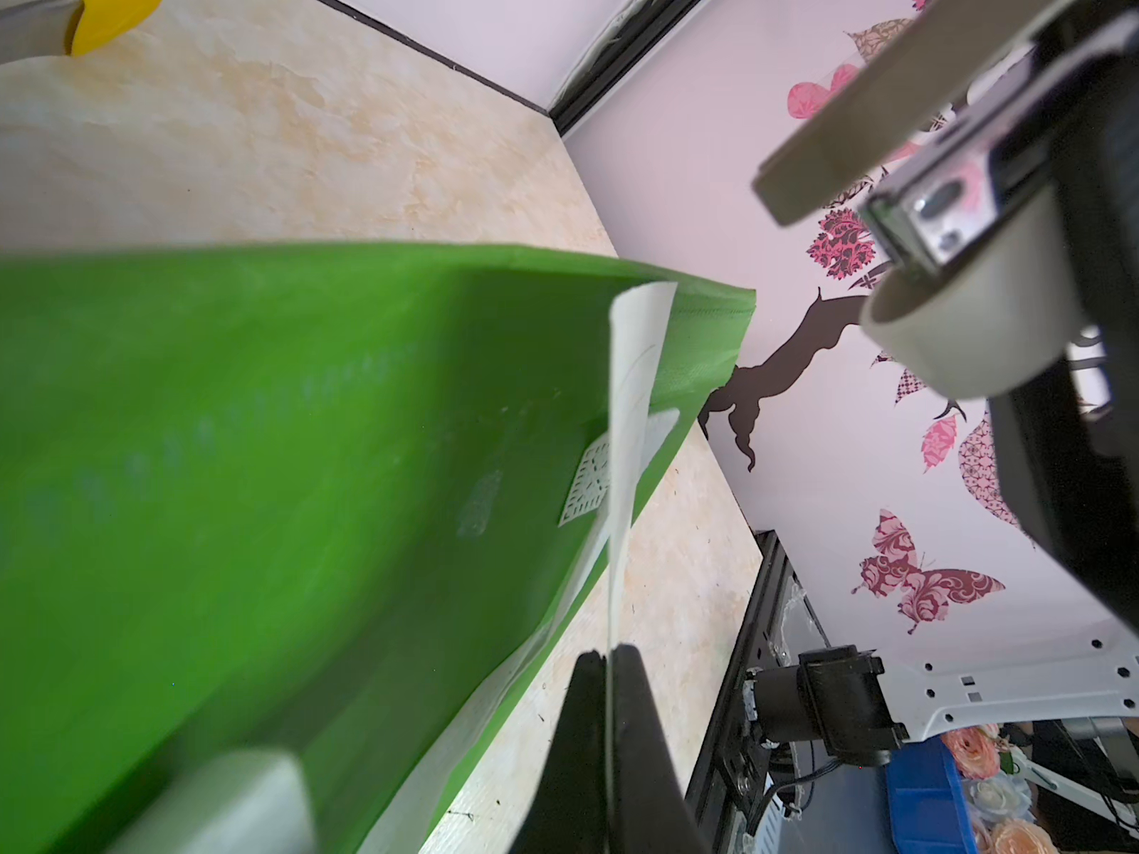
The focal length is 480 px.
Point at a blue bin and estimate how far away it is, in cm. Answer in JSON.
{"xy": [930, 820], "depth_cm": 65.2}
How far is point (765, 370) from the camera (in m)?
0.756
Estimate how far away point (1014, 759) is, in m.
0.681
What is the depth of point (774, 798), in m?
0.477
